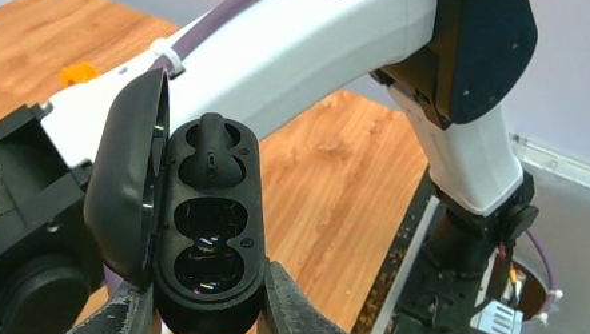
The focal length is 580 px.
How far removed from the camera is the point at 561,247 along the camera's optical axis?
0.712 meters

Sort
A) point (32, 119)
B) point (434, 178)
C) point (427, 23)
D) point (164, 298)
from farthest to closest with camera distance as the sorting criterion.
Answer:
1. point (434, 178)
2. point (427, 23)
3. point (32, 119)
4. point (164, 298)

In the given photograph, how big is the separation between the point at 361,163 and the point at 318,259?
0.186m

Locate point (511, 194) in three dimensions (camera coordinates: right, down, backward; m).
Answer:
(0.188, 0.025, -0.536)

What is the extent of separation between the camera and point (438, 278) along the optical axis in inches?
24.38

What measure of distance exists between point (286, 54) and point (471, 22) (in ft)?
0.308

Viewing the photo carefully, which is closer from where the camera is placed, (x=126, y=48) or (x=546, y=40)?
(x=546, y=40)

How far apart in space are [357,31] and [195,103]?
0.081m

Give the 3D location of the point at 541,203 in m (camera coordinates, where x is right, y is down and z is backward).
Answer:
(0.306, 0.048, -0.772)

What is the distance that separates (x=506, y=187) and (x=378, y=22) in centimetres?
29.7

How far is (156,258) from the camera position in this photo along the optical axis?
0.117 m

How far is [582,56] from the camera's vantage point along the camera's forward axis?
0.792m

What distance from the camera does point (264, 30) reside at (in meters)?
0.251

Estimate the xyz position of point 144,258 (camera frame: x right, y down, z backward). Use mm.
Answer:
(-29, 18, -109)

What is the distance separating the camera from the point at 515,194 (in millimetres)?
540

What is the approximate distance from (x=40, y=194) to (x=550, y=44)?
2.432ft

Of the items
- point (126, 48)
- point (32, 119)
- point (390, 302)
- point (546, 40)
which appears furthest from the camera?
point (126, 48)

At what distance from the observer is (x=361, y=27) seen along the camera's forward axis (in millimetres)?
264

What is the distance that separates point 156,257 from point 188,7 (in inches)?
36.30

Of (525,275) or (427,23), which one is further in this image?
(525,275)

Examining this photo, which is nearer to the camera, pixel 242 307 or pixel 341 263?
pixel 242 307

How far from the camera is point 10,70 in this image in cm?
75.9

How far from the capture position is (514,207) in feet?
1.796
